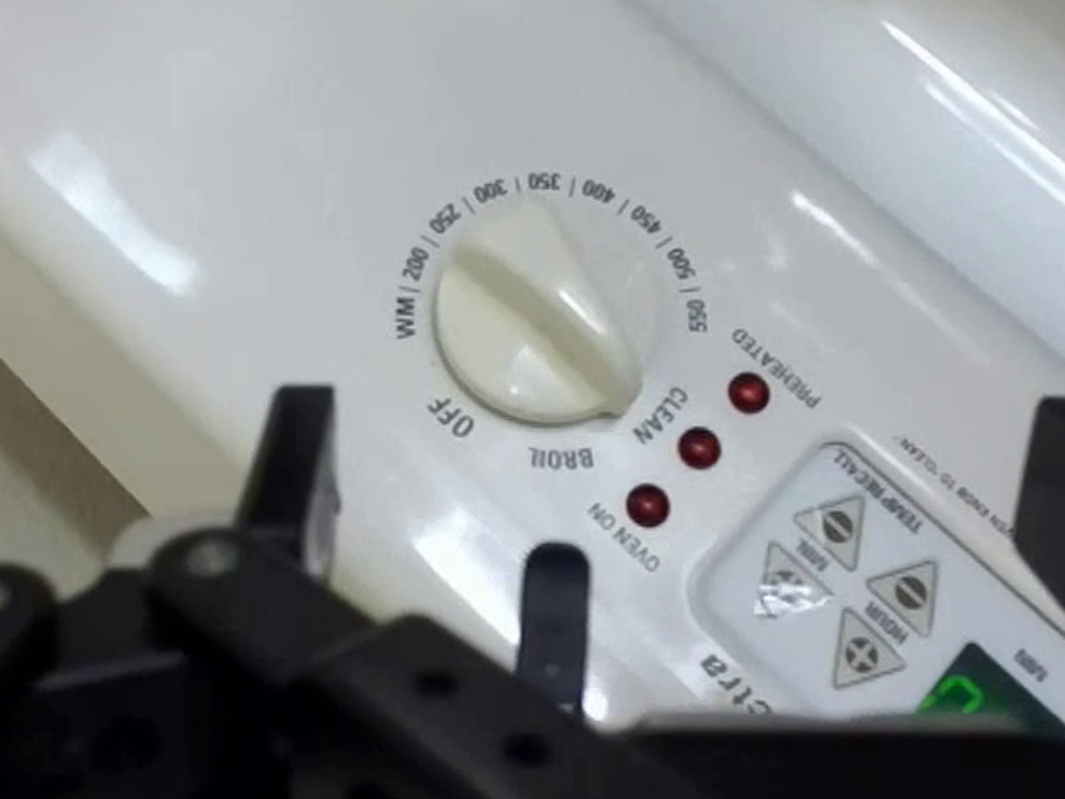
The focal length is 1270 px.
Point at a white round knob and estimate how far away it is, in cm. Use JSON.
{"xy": [530, 334], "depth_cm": 28.2}
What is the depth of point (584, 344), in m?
0.280
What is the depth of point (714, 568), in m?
0.273
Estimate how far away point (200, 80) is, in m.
0.304
